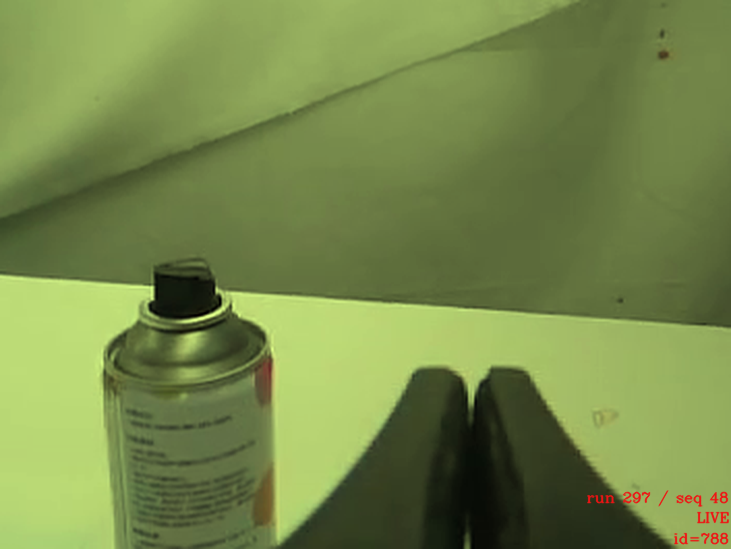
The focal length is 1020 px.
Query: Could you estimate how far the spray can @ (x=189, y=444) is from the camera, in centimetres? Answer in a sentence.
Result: From the lens, the spray can @ (x=189, y=444) is about 37.1 cm away.
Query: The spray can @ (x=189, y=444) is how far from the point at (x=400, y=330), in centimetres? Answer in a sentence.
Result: The distance of the point at (x=400, y=330) from the spray can @ (x=189, y=444) is about 33.4 cm.
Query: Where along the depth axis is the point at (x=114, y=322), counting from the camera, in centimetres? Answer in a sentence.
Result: From where the picture was taken, the point at (x=114, y=322) is about 70.6 cm away.
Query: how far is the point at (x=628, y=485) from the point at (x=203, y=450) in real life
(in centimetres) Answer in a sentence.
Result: As the crow flies, the point at (x=203, y=450) to the point at (x=628, y=485) is 24.9 cm.
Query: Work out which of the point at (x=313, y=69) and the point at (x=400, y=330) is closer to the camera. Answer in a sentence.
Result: Comparing the point at (x=313, y=69) and the point at (x=400, y=330), the smaller distance from the camera belongs to the point at (x=400, y=330).
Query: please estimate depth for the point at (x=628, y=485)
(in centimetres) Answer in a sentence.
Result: Along the camera's viewing axis, the point at (x=628, y=485) is 52.5 cm out.
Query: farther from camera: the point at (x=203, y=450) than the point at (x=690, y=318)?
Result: no
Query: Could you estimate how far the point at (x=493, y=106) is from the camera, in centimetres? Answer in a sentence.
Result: The point at (x=493, y=106) is at a depth of 94.6 cm.
